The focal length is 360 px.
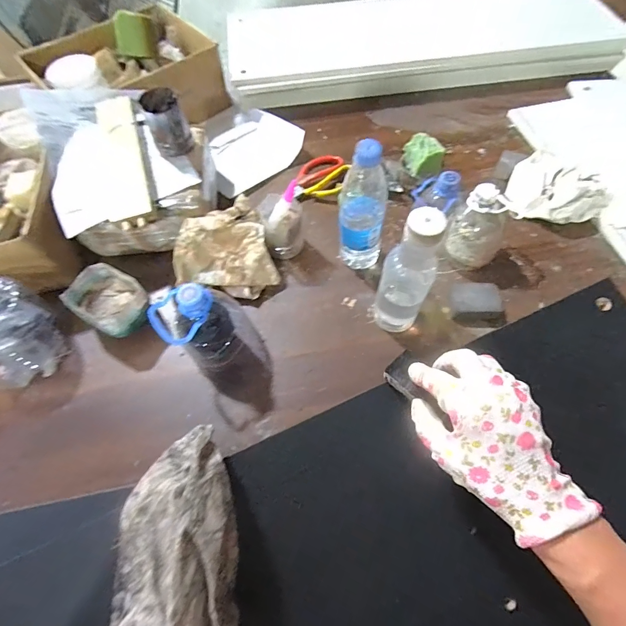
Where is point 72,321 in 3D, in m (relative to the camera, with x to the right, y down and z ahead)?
(-0.375, 0.013, 0.555)

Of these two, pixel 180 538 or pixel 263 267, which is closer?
pixel 180 538

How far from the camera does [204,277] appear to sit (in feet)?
1.804

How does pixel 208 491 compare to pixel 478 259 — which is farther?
pixel 478 259

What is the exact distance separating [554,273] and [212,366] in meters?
0.544

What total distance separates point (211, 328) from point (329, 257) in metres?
0.238

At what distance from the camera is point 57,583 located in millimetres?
325

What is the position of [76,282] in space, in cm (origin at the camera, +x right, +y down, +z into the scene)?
(-34.3, -4.4, 51.7)

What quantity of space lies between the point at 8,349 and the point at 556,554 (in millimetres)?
640

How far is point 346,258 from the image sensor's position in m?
0.589

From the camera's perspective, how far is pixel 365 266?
0.582 meters

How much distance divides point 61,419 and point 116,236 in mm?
278

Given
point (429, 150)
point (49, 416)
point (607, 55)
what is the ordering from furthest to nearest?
point (607, 55)
point (429, 150)
point (49, 416)

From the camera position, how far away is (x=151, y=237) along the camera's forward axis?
0.580 meters

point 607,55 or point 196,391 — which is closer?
point 196,391

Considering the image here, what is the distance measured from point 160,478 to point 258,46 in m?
0.844

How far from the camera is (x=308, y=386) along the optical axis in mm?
504

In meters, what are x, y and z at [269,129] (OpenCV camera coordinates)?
(-0.092, -0.389, 0.752)

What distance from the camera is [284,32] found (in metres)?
0.825

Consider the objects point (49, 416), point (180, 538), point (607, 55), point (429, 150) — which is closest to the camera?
point (180, 538)

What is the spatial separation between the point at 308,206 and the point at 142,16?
525 mm

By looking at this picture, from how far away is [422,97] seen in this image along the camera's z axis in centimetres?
75.3

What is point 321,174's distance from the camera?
0.672 metres
